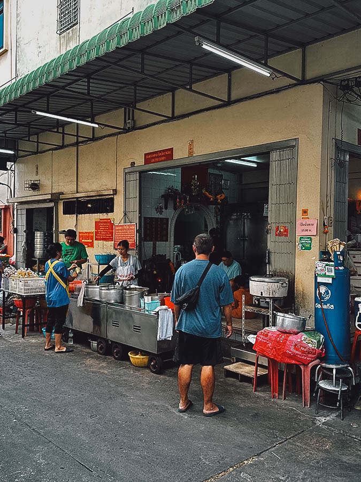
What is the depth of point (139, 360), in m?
6.96
